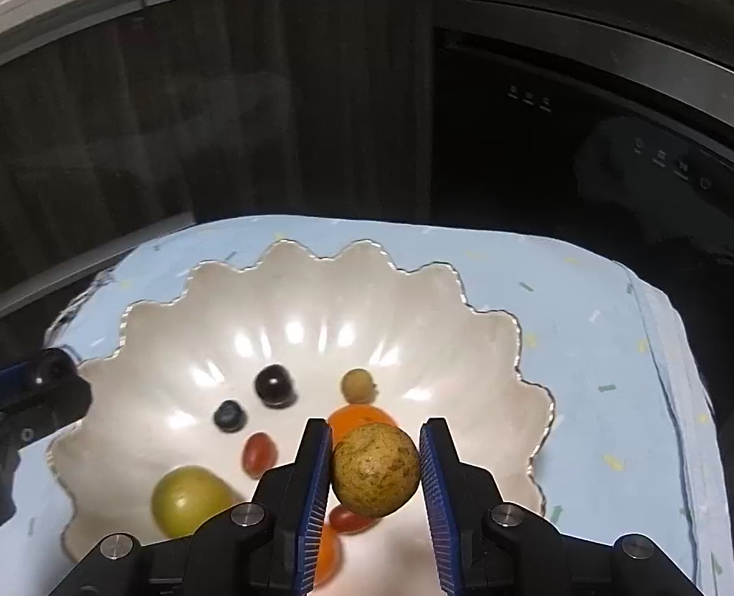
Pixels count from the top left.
the small tan fruit at pixel column 358, row 384 range from camera - 11.0 inches
shallower of the point at column 156, row 331 and the point at column 139, row 470 - the point at column 139, row 470
the blueberry at pixel column 229, row 415 depth from viewpoint - 10.7 inches
less depth (the dark cherry at pixel column 273, row 384 vs the brown speckled round fruit at pixel column 374, row 469) - the brown speckled round fruit
the green-yellow fruit at pixel column 189, row 498 depth - 7.7 inches
far object the point at column 180, row 36 vs the point at column 199, row 382 - the point at column 180, row 36
depth at the point at column 16, row 373 - 5.6 inches
distance from camera to the point at column 417, row 312 - 11.8 inches
